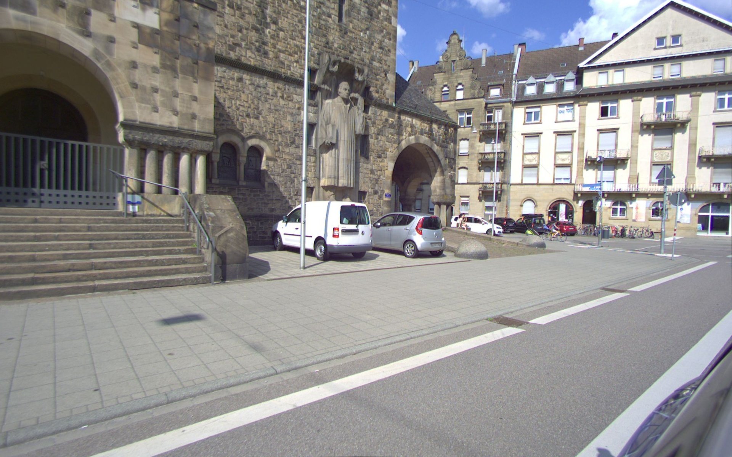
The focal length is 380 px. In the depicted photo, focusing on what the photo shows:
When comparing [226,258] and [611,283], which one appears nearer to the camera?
[226,258]

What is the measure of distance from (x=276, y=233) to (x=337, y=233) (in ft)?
10.8

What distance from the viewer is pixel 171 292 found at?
684cm

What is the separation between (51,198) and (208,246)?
4560 mm

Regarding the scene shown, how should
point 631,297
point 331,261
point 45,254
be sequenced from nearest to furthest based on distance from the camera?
point 45,254, point 631,297, point 331,261

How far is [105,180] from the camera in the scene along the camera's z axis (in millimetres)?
11237

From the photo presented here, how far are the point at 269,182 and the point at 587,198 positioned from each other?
4049 centimetres

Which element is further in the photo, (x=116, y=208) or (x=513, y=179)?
(x=513, y=179)

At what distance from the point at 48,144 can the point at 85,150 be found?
0.72m

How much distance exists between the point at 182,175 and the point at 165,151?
70cm

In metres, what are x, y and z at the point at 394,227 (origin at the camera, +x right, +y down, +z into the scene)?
(1.24, 0.12, 14.03)

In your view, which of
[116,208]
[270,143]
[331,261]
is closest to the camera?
[116,208]

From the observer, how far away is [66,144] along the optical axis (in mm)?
10791

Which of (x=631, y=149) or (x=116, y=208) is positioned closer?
(x=116, y=208)

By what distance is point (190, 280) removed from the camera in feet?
25.1

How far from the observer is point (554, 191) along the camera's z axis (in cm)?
4452

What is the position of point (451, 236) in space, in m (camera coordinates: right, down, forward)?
(4.79, 0.64, 20.13)

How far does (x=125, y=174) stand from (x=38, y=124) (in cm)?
408

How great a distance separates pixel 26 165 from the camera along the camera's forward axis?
10.3 m

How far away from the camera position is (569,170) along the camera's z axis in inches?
1733

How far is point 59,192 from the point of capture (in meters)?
9.03

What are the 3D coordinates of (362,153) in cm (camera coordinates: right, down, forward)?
(8, -337, 1866)

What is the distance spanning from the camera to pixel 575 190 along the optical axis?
4357 centimetres
